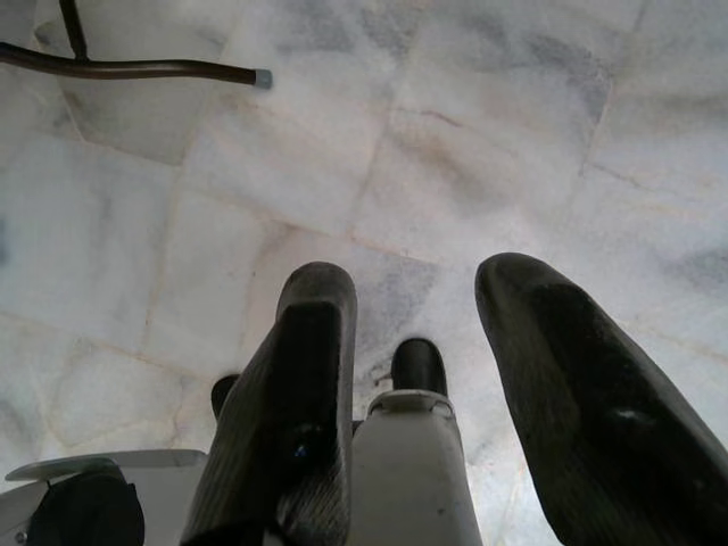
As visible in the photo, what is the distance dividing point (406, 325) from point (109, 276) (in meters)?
0.450

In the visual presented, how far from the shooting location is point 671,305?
1.990ft

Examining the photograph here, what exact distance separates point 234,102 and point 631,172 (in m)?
0.575

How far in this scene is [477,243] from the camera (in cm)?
63.0

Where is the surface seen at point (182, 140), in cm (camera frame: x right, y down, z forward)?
(-26.9, -19.6, 68.7)

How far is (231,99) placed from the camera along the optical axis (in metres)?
0.682

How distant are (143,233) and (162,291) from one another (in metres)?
0.093

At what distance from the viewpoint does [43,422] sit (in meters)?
0.686

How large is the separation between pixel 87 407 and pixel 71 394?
0.109ft

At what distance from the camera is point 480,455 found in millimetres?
613

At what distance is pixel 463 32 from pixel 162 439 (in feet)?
2.403

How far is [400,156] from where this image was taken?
25.55 inches

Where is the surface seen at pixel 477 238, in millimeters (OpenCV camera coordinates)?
(161, -44, 631)

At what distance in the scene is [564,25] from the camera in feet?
2.086

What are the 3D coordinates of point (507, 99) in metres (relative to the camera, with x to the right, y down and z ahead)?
(0.207, -0.240, 0.638)

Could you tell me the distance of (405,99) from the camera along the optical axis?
654 millimetres

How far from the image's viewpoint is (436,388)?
57.7cm

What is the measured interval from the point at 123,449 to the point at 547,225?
688 mm
